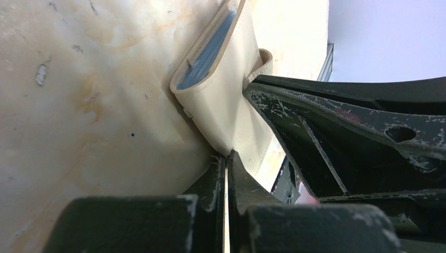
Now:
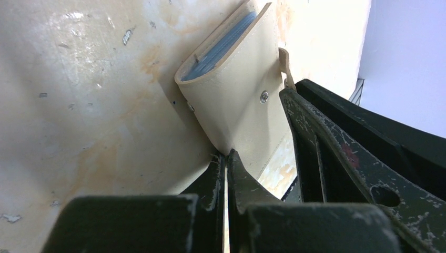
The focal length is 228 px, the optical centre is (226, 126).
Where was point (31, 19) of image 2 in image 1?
out of view
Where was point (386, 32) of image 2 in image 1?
out of view
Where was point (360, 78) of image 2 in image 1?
[329, 43]
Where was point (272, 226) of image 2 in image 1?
on the gripper
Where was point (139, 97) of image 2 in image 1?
[83, 144]
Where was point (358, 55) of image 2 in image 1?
[326, 21]
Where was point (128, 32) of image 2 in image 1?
[42, 68]
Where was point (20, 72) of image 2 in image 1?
out of view
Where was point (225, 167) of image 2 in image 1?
on the gripper
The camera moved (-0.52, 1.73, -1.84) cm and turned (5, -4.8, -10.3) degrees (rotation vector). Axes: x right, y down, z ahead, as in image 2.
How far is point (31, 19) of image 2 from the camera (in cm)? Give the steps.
In image 1: out of view, so can't triangulate
Depth ≈ 6.5 cm
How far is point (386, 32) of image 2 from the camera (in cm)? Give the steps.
In image 1: out of view, so can't triangulate
Depth ≈ 51.4 cm
